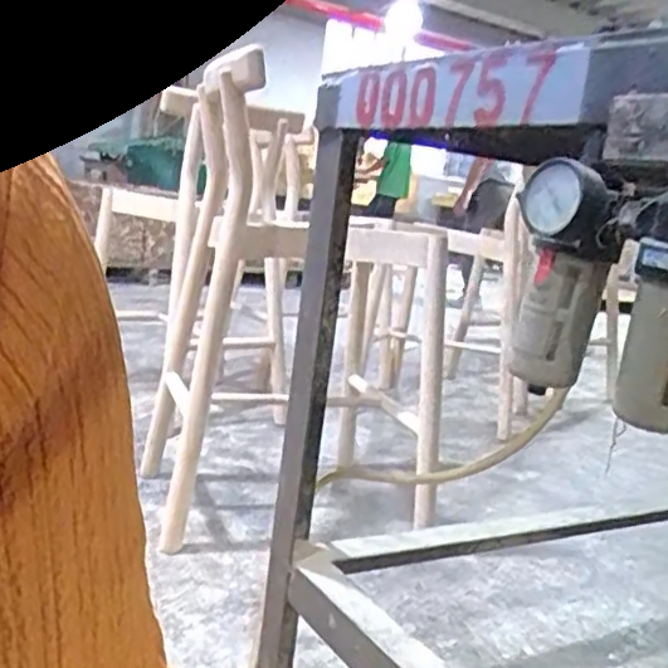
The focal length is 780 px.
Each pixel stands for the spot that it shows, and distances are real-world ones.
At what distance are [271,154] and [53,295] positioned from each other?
1.748 m

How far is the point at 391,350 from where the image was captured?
105.00 inches

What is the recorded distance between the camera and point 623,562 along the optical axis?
4.931ft

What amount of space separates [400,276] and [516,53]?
75.01 inches

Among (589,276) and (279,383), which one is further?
(279,383)

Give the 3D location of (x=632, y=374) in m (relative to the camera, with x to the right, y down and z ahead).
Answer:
(0.190, 0.026, 0.496)

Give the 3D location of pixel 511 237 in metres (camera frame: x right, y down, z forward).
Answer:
(0.477, -0.260, 2.113)

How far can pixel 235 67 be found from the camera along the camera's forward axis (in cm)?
120.5

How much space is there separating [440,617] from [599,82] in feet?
3.092

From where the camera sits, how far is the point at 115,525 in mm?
277

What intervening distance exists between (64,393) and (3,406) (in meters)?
0.023

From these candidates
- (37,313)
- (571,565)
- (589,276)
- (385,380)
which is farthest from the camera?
(385,380)

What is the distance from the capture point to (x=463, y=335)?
9.463 feet

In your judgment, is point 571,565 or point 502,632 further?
point 571,565

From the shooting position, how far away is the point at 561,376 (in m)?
0.547

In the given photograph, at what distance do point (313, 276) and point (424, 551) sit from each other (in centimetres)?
42.8

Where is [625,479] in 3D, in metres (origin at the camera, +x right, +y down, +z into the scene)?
(0.763, 0.381, 2.031)

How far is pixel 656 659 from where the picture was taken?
1.175m

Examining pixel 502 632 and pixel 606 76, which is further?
pixel 502 632

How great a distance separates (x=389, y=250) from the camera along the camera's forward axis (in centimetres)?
188.0

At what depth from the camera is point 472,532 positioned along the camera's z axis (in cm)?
103.9

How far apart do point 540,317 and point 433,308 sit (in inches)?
31.76

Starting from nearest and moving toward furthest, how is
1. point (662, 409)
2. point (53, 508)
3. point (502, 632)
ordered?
point (53, 508), point (662, 409), point (502, 632)
